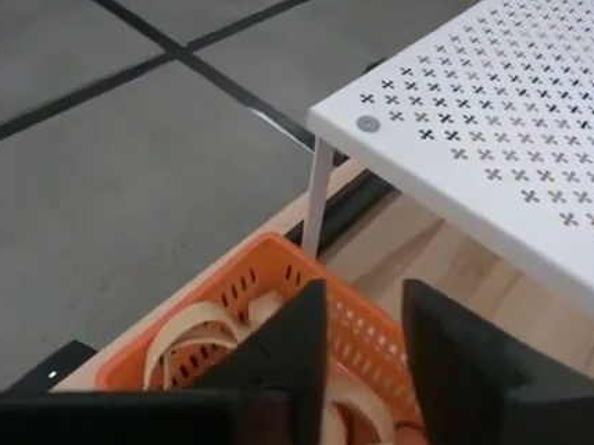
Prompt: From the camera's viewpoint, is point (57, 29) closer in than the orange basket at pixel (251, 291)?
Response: no

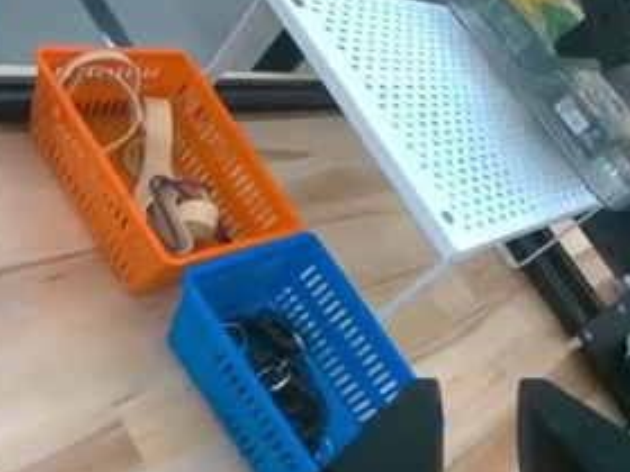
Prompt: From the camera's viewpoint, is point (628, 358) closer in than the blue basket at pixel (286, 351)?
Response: no

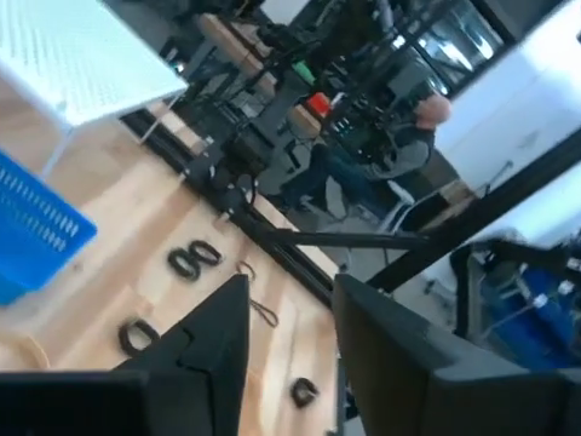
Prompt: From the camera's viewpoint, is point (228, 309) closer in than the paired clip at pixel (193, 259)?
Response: yes

